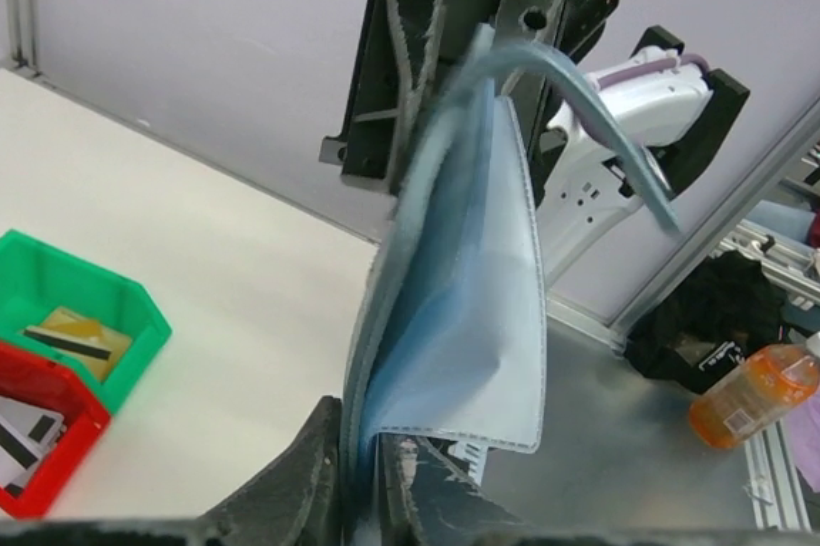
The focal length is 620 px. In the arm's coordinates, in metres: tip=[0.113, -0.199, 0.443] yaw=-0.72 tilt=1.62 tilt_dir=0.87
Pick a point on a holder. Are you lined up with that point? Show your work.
Holder: pixel (467, 309)
Going straight down, the gripper lands at: (360, 401)
Error right in the picture ≈ 0.011 m
Error up in the picture ≈ -0.001 m
Picture right, in the arm's axes = (cos(yaw), sin(yaw)) = (cos(-0.72), sin(-0.72)) = (0.752, -0.659)
Picture up, in the arm's axes = (-sin(yaw), cos(yaw)) = (0.659, 0.752)
Move = error right · picture right + error up · picture up = 0.011 · (0.752, -0.659) + (-0.001) · (0.659, 0.752) = (0.008, -0.008) m
New position = tip + move = (0.113, -0.199) + (0.008, -0.008) = (0.121, -0.207) m
Distance to move = √(0.008² + (-0.008)²) = 0.011 m
Lined up (within 0.02 m)? 0.011 < 0.02, so yes
